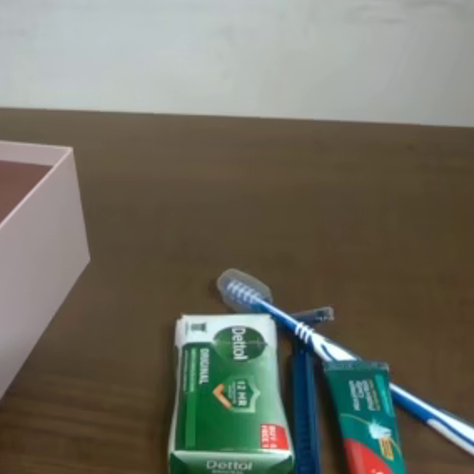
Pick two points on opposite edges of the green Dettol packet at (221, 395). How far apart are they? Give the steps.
True size ≈ 4.8 cm
Edge pixels: (177, 395), (279, 395)
Apparent size = 279 - 177 = 102 px
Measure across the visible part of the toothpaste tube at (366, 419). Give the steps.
True size ≈ 2.7 cm
Edge pixels: (339, 424), (395, 414)
Apparent size = √((395 - 339)² + (424 - 414)²) = 57 px
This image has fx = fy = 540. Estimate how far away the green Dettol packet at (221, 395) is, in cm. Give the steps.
Distance = focal length × true size / apparent size = 540 × 4.8 / 102 = 25.4 cm
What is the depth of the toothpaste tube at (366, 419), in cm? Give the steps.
Distance = focal length × true size / apparent size = 540 × 2.7 / 57 = 25.6 cm
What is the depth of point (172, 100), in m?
0.64
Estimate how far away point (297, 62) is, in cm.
59.4
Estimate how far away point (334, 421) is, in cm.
26.9
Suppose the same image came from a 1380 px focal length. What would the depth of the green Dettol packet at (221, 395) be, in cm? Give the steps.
Distance = focal length × true size / apparent size = 1380 × 4.8 / 102 = 64.9 cm
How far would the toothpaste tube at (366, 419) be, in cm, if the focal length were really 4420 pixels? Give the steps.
Distance = focal length × true size / apparent size = 4420 × 2.7 / 57 = 209.4 cm
